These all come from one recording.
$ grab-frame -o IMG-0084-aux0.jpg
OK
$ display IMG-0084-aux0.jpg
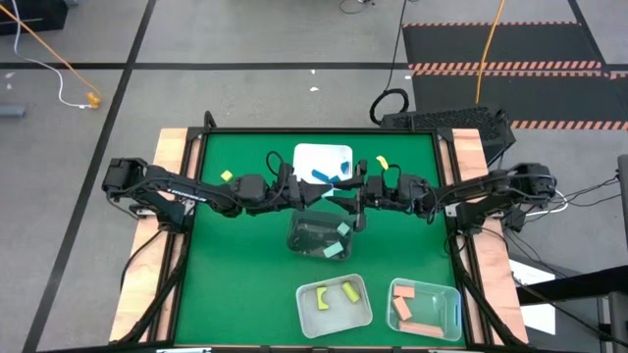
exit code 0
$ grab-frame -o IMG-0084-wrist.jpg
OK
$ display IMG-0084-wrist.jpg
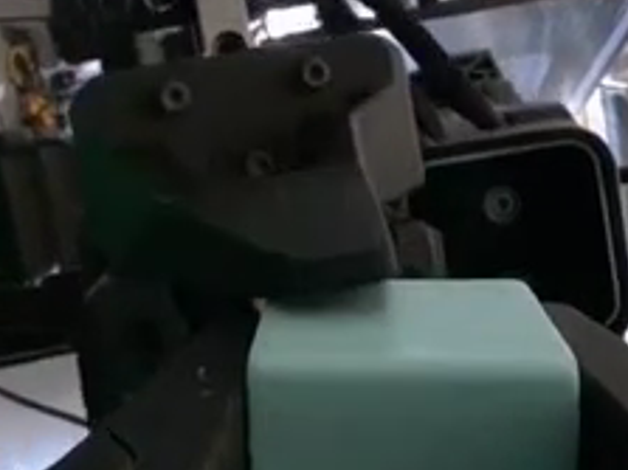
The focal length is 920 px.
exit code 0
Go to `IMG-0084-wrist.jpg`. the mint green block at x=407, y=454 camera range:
0.08 m
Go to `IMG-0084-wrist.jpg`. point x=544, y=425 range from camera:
0.08 m
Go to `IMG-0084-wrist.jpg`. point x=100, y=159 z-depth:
0.15 m
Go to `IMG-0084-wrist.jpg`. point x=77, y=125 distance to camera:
0.15 m
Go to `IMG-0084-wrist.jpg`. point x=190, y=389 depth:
0.08 m
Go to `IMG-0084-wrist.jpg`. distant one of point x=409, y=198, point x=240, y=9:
Point x=409, y=198
